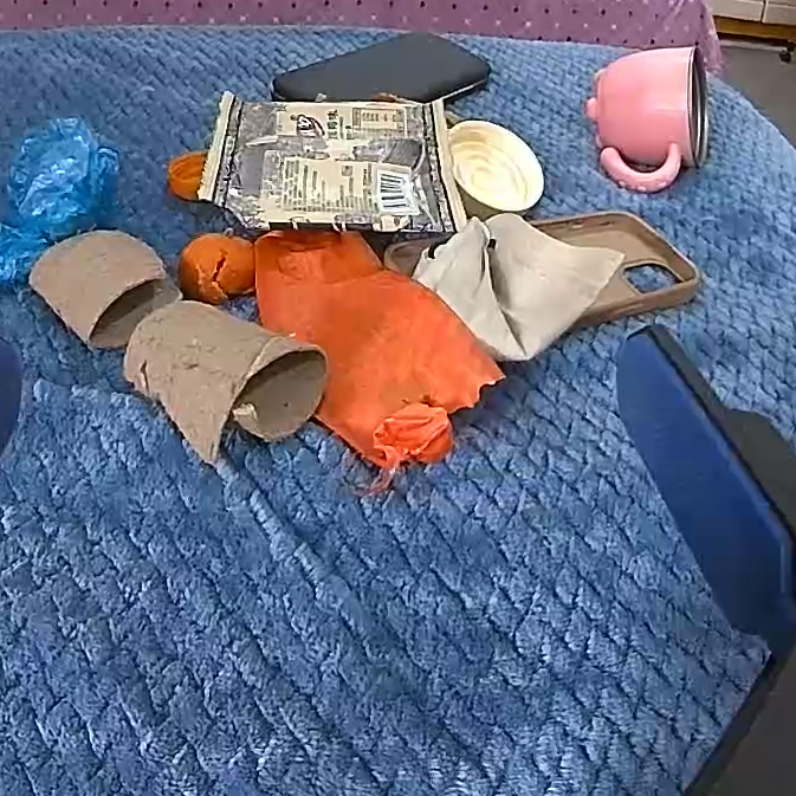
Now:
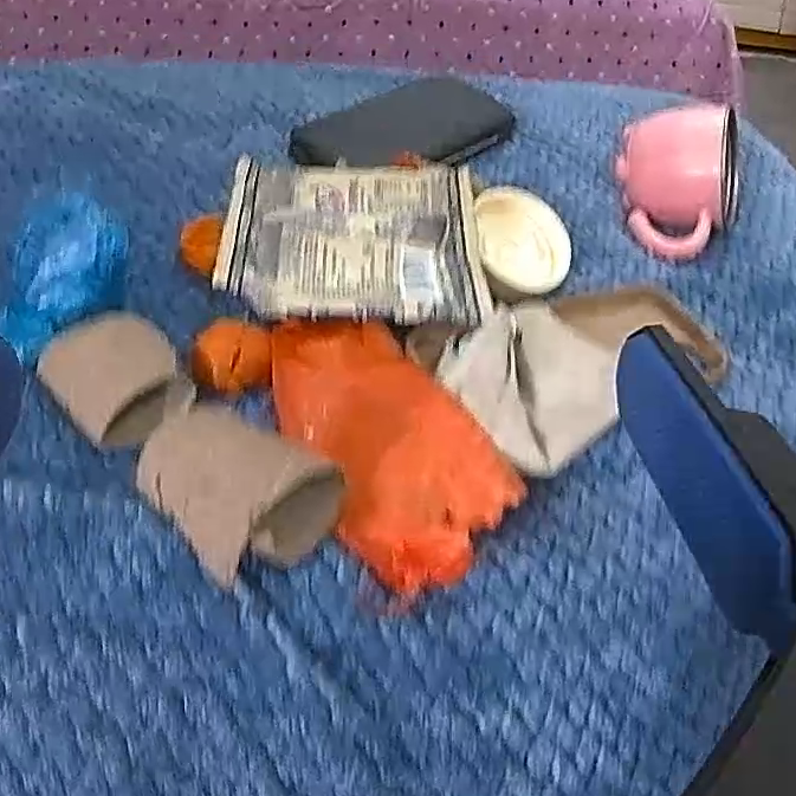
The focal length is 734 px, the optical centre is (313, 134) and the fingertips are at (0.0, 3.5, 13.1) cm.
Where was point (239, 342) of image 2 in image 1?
[223, 252]
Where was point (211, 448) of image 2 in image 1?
[196, 338]
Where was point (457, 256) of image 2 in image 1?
[432, 175]
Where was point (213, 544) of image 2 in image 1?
[197, 424]
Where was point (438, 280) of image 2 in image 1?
[414, 196]
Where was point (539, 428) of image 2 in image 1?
[514, 320]
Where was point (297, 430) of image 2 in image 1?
[279, 327]
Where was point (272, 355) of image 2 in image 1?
[255, 265]
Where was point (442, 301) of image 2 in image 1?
[419, 214]
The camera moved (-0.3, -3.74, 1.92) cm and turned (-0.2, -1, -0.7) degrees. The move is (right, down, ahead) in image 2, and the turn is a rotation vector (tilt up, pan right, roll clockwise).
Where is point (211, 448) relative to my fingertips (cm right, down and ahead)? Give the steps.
Match in image 1: (196, 338)
Lens distortion: too large to triangulate
Depth by eye: about 22.7 cm
Right of the camera: about -3.4 cm
Down from the camera: about 10.5 cm
From the fingertips = (right, down, depth) - fingertips = (-3.4, 10.5, 22.7) - (0.0, 3.5, 13.1) = (-3.4, 7.0, 9.6) cm
Would the fingertips close on that exact spot? no
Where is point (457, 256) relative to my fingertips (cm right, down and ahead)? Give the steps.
Match in image 1: (432, 175)
Lens distortion: small
Corrected for the turn = (432, 175) rotated by (0.2, 1, 0.7) degrees = (445, 174)
Shift in y = 174 - 256 = -82 px
Pixels from centre = 174 - 134 = 40 px
Depth = (focal length * move down - pixels from centre * move ahead) / shift = (734 * (-3.74) - 40 * 1.92) / (-82) = (-2745.16 - 76.8) / (-82) = -2821.96 / (-82) = 34.4 cm
Right of the camera: about 6.9 cm
Down from the camera: about 5.9 cm
From the fingertips = (right, down, depth) - fingertips = (6.9, 5.9, 34.4) - (0.0, 3.5, 13.1) = (6.9, 2.4, 21.3) cm
Would the fingertips close on that exact spot? no
